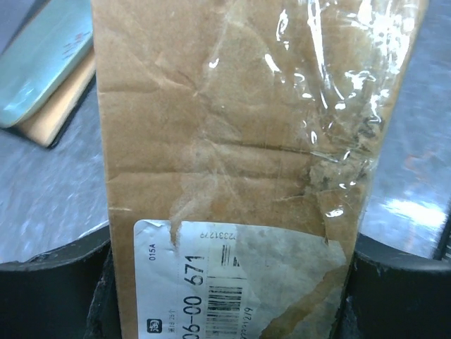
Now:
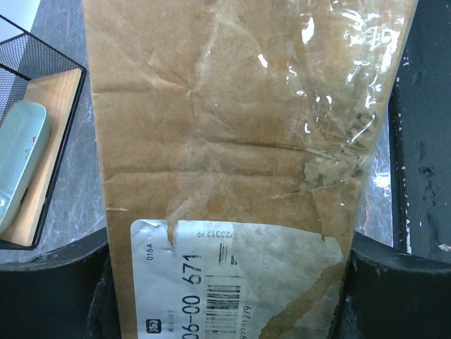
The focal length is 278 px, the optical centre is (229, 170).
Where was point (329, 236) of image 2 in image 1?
moved
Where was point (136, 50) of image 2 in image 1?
moved
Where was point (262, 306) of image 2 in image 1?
moved
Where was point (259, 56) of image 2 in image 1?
moved
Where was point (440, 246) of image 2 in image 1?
out of view
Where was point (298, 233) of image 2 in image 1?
moved
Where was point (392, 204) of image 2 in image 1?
[435, 250]
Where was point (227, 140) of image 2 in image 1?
moved
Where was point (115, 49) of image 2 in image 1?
moved
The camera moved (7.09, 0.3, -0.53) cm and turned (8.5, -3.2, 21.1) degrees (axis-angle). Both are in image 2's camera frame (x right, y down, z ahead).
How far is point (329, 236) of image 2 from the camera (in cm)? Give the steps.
Same point in image 1: it moved, so can't triangulate
Depth ~ 7.8 cm
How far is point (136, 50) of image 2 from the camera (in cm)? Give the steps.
Same point in image 1: it moved, so can't triangulate
Depth ~ 6.5 cm
